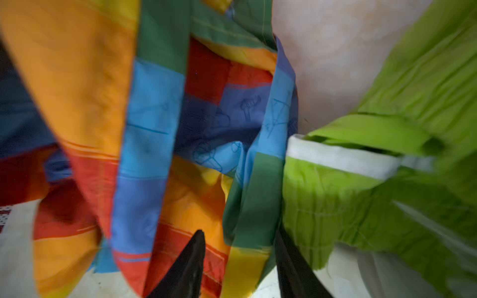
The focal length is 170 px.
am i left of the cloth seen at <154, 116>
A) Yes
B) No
B) No
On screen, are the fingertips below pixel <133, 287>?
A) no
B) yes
A) no
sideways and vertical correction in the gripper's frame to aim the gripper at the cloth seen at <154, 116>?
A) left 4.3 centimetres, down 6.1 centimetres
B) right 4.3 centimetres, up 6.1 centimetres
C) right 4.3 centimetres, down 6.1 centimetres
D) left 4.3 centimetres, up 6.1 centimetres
D) left 4.3 centimetres, up 6.1 centimetres
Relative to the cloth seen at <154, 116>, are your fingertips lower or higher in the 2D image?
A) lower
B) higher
A) lower
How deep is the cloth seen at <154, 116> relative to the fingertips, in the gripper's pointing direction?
2.2 centimetres.
